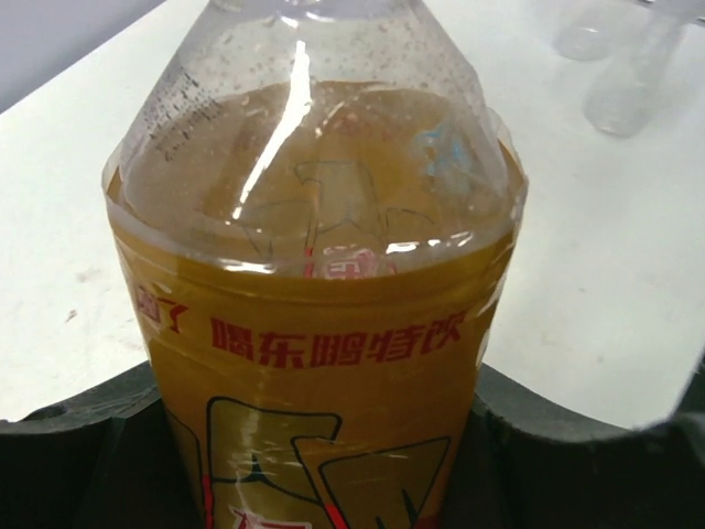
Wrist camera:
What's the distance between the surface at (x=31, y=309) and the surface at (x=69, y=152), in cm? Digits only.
18.1
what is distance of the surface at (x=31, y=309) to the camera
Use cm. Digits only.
40.7
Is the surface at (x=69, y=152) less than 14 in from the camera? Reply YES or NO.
NO
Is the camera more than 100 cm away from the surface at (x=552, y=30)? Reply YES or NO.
NO
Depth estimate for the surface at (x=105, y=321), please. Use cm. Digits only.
39.7
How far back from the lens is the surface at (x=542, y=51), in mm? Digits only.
528
